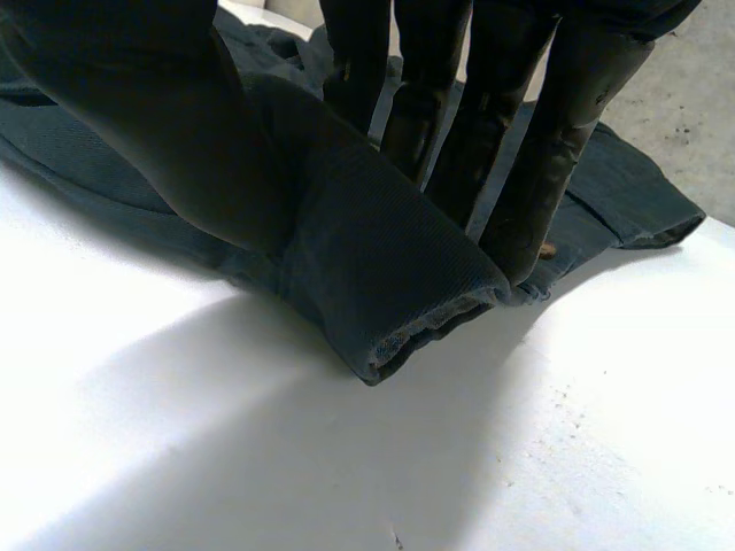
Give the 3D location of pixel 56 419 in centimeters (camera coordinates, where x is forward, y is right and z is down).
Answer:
(10.3, -7.0, 3.4)

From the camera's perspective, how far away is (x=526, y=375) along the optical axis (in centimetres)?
15.7

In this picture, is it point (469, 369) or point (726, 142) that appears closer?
point (469, 369)

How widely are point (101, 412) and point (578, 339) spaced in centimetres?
17.0

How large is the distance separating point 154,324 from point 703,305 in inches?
11.25

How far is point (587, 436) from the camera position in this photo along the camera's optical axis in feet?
0.47

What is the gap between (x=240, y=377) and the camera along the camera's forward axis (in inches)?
4.89

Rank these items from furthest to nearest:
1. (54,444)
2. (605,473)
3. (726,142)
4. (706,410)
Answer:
1. (726,142)
2. (706,410)
3. (605,473)
4. (54,444)

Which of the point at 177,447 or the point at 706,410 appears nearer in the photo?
the point at 177,447

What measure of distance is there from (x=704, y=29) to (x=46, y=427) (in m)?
0.71

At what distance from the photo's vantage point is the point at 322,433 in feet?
0.39

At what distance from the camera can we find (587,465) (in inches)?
5.26

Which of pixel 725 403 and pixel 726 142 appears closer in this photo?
pixel 725 403

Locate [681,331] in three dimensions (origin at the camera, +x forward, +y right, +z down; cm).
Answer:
(22.1, 15.7, 2.9)

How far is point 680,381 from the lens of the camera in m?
0.18

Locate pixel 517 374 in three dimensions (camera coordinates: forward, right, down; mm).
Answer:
(156, 53, 36)

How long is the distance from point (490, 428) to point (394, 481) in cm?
3.8

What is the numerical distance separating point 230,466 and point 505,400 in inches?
3.42

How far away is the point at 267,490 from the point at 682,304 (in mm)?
249

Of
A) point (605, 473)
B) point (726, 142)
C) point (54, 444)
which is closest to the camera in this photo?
point (54, 444)

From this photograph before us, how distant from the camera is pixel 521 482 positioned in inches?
4.84

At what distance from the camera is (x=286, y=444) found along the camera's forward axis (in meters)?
0.11

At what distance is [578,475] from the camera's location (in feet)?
0.43
